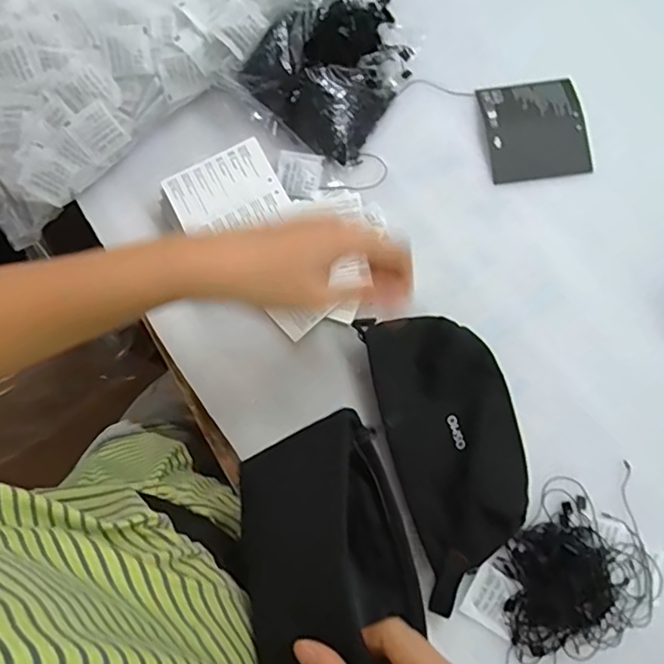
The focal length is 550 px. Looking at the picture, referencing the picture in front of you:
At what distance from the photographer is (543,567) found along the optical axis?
0.407 metres

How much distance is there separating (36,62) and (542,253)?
461 millimetres

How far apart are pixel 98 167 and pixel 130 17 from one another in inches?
5.03

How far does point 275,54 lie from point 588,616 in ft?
1.665

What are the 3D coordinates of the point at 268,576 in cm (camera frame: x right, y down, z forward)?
(-3.8, 14.7, 33.1)

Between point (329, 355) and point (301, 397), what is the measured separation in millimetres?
42

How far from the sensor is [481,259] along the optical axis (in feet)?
1.610

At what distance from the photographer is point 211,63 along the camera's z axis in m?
0.490

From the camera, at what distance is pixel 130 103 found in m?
0.480

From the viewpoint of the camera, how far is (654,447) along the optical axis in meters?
0.438

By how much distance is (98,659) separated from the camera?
0.214m

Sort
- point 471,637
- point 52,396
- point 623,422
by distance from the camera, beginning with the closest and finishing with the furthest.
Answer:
point 471,637 < point 623,422 < point 52,396

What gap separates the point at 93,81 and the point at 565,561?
533mm

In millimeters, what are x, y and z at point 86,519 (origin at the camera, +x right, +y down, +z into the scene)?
(-143, 109, 320)

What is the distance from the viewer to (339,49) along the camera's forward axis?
47.5 centimetres

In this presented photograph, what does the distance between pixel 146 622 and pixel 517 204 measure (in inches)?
16.82

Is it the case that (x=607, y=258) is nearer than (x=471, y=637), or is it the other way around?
(x=471, y=637)

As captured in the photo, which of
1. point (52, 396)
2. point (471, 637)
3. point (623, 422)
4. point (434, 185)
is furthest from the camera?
point (52, 396)

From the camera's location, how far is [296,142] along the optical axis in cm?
49.9

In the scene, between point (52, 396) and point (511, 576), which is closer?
point (511, 576)

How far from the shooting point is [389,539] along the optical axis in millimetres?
339

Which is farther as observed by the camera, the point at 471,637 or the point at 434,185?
the point at 434,185

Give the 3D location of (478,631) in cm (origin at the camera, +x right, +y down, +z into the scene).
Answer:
(10.7, 22.1, 40.5)
